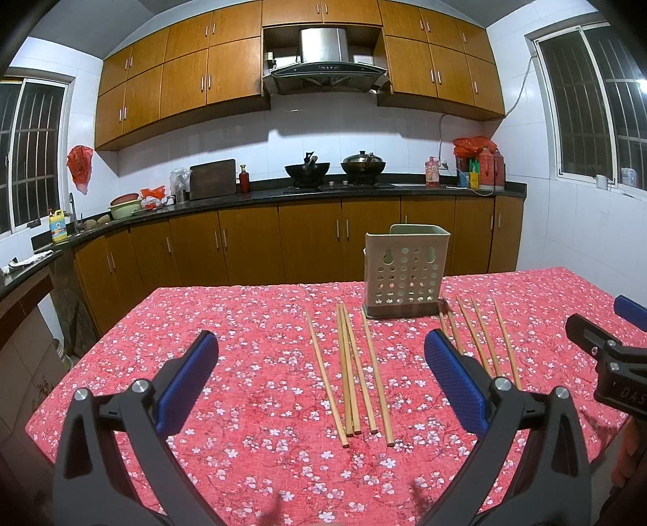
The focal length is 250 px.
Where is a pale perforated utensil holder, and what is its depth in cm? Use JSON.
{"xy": [403, 260], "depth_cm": 36.5}
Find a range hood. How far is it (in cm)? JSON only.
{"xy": [324, 68], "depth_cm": 127.6}
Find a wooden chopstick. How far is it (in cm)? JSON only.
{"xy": [313, 335], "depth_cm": 36.2}
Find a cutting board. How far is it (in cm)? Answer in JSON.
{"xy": [212, 179], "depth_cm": 182.4}
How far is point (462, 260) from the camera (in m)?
1.637
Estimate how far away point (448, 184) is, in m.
1.998
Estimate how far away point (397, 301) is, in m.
0.394
